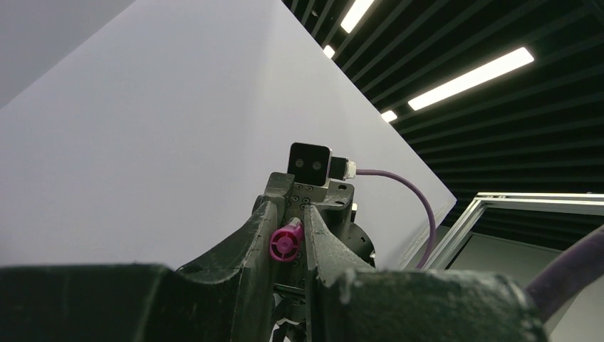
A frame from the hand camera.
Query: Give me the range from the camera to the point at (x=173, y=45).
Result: 78 centimeters
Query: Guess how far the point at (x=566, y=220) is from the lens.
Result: 283 centimeters
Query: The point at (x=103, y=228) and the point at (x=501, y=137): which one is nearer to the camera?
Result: the point at (x=103, y=228)
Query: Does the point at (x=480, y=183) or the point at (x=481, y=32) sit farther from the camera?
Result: the point at (x=480, y=183)
